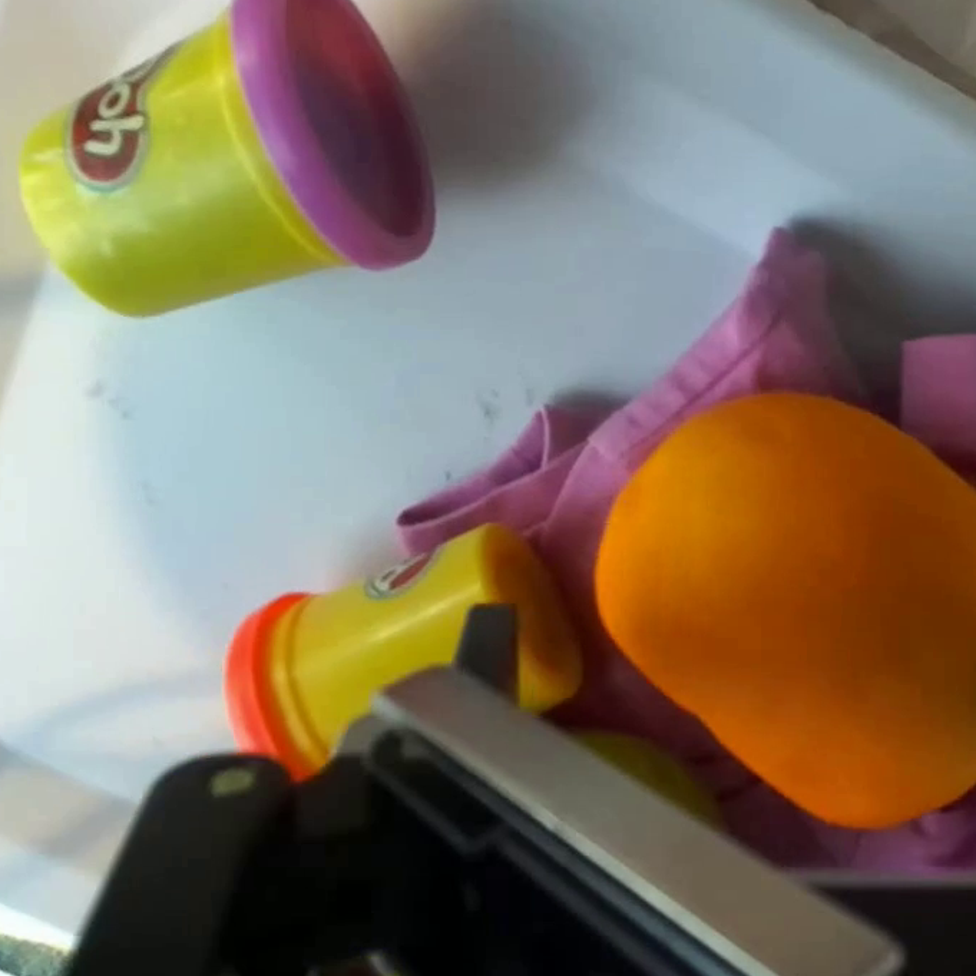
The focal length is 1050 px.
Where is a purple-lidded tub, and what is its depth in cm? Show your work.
Pixel: (185, 161)
Endpoints: (19, 181), (408, 103)
Span in the image = √((408 - 19)² + (181 - 103)²) = 397 px
Actual span ≈ 6.6 cm
Depth = focal length × actual span / span in the image = 1050 × 6.6 / 397 = 17.5 cm
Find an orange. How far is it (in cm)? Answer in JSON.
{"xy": [823, 611], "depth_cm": 14.7}
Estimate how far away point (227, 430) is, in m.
0.22
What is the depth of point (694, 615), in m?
0.15
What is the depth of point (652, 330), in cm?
21.0
